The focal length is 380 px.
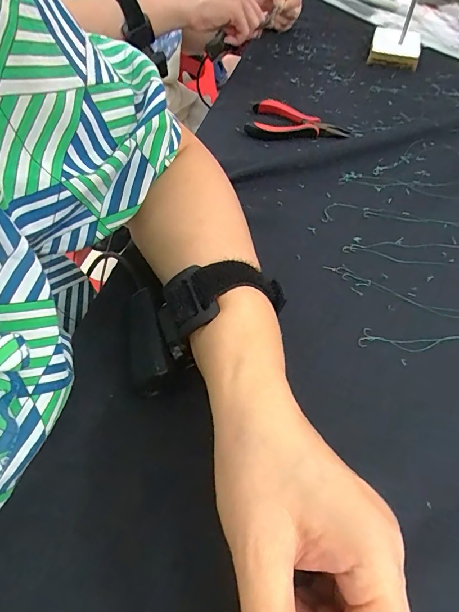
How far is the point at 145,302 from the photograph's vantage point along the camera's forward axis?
0.887ft

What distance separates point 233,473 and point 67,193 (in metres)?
0.17

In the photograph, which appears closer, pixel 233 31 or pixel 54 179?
pixel 54 179

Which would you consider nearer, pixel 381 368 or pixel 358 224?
pixel 381 368

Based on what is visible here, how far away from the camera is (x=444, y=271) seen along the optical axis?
33.5cm

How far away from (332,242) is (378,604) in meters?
0.27

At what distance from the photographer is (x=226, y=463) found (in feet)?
0.55

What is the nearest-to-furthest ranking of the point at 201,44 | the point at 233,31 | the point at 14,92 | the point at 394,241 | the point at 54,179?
the point at 14,92 → the point at 54,179 → the point at 394,241 → the point at 233,31 → the point at 201,44

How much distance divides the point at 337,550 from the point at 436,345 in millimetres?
194

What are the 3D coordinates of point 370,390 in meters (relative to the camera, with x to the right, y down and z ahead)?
(0.098, 0.058, 0.267)

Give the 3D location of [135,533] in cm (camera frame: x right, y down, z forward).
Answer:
(-5.5, 13.2, 22.3)

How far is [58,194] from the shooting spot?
211 mm

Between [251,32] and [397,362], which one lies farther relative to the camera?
[251,32]

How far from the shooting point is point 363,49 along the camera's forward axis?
587mm

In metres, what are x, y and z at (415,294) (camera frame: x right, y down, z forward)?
(0.153, -0.009, 0.316)

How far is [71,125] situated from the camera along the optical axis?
0.21m

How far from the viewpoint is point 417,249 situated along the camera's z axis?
345 millimetres

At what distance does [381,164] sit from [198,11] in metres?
0.28

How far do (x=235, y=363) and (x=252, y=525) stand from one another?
7.0 cm

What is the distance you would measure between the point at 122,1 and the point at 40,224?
0.37 meters

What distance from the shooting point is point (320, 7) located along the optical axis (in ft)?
2.41

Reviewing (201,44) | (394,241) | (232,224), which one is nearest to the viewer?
(232,224)

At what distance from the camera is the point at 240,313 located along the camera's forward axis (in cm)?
20.9
